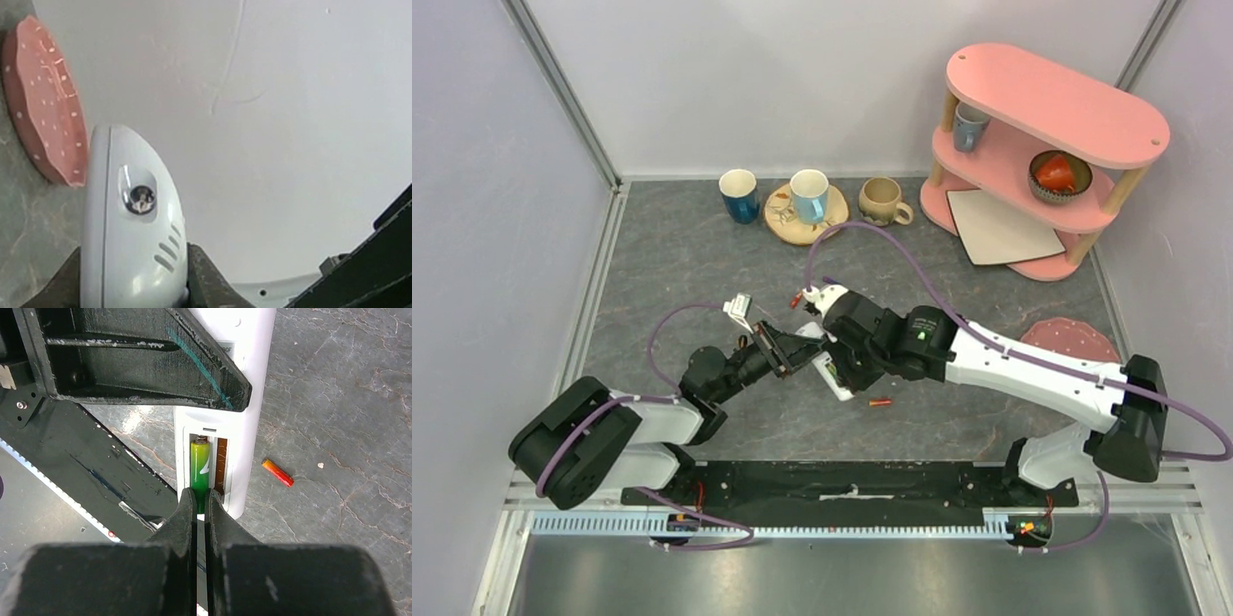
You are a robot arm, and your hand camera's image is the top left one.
the white remote control @ (132,242) distance from viewpoint (cm) ... 10.0
the spot at pixel (377,231) distance from viewpoint (cm) ... 17.9
the spot at pixel (394,223) distance from viewpoint (cm) ... 17.6
the spot at pixel (83,296) distance from viewpoint (cm) ... 9.9
the spot at pixel (161,216) distance from viewpoint (cm) ... 10.5
